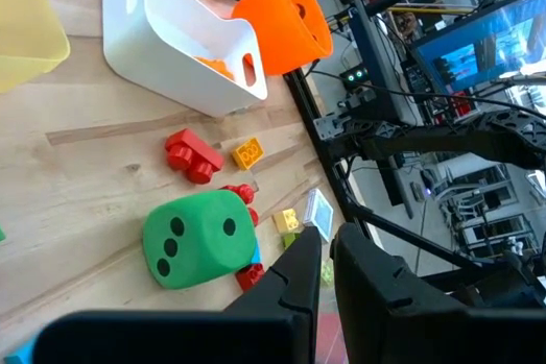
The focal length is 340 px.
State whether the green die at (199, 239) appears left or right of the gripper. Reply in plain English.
To bring the tool in line with the green die at (199, 239), nudge it left.
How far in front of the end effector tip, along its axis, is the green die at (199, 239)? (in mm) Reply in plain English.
The forward offset of the green die at (199, 239) from the gripper's fingertips along the gripper's pointing direction is 156 mm.
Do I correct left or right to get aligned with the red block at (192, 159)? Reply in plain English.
Relative to the end effector, the red block at (192, 159) falls on the left.
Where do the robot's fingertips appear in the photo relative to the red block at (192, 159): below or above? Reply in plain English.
The robot's fingertips appear below the red block at (192, 159) in the photo.
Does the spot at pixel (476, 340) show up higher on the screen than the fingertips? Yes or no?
No.
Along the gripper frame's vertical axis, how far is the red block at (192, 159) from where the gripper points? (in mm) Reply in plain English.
The gripper's vertical error to the red block at (192, 159), expressed in its own frame, is 56 mm down.
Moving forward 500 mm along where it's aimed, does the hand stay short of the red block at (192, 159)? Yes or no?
no
